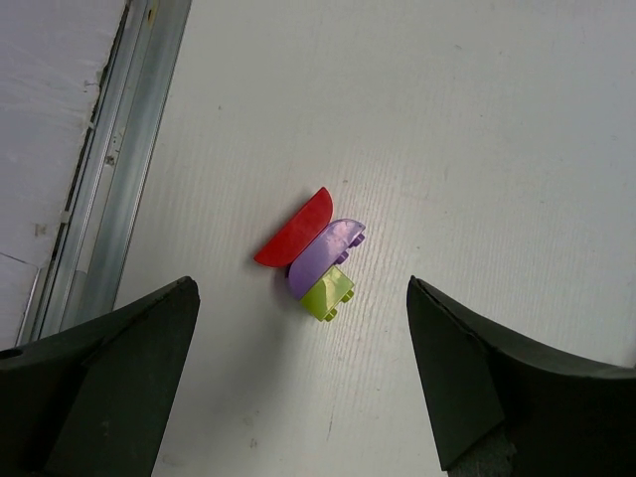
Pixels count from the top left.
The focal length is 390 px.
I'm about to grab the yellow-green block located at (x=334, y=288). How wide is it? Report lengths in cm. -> approximately 2 cm
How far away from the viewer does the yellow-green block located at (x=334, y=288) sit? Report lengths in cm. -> approximately 24 cm
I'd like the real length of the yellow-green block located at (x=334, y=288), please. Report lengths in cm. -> approximately 3 cm
